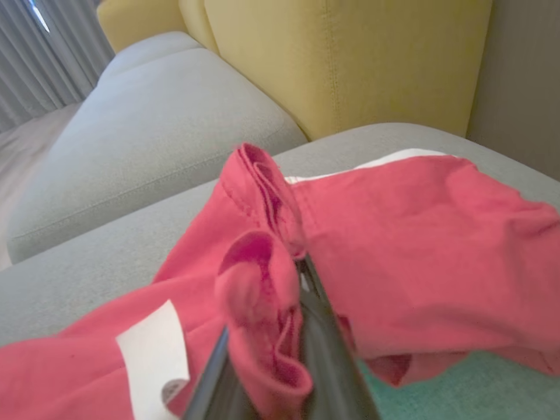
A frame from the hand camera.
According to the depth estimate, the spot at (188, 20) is 1.894 m from the camera.
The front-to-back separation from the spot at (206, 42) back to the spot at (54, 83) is 1.425 m.
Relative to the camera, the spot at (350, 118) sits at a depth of 0.477 m.
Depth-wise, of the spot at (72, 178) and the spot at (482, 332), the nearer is the spot at (482, 332).
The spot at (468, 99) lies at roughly 0.525 m from the camera.
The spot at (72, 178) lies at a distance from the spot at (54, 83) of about 3.254 m.
